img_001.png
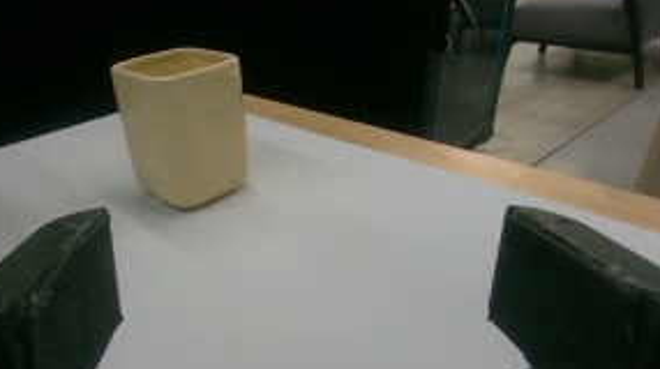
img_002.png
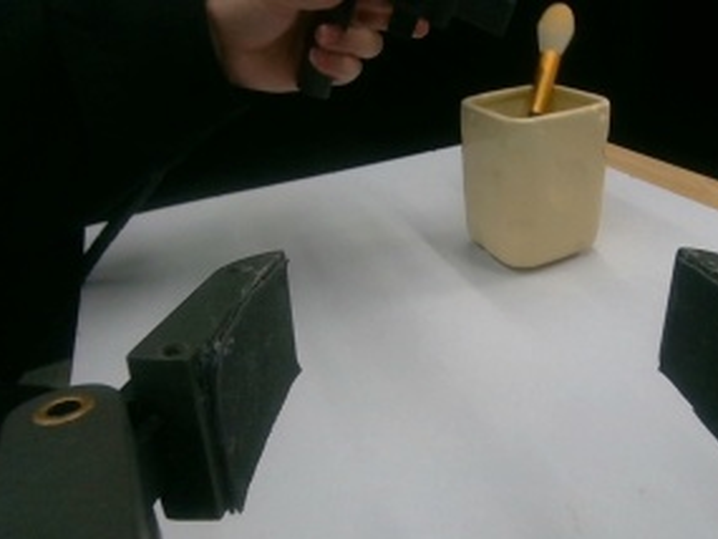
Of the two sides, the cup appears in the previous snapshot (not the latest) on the left.
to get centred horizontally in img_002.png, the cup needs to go left.
